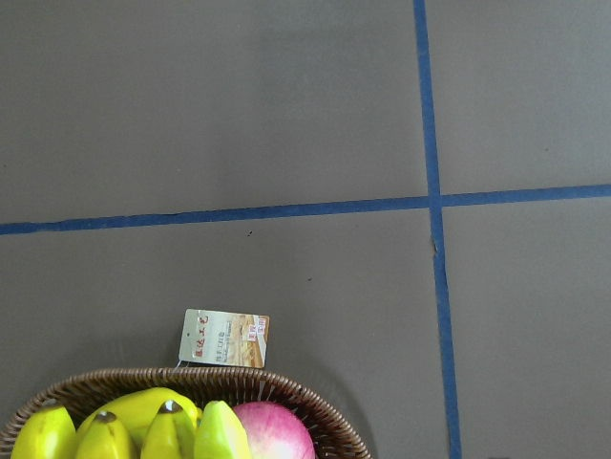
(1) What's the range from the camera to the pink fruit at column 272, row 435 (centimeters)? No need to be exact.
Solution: around 30 centimetres
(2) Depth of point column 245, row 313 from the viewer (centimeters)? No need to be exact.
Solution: around 38 centimetres
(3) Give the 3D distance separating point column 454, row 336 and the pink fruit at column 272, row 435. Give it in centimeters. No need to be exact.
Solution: around 17 centimetres
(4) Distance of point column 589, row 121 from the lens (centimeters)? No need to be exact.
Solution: around 37 centimetres
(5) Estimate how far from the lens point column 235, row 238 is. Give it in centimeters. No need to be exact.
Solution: around 38 centimetres
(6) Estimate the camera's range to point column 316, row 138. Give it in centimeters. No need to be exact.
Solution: around 39 centimetres
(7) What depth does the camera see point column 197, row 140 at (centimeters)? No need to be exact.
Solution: around 39 centimetres
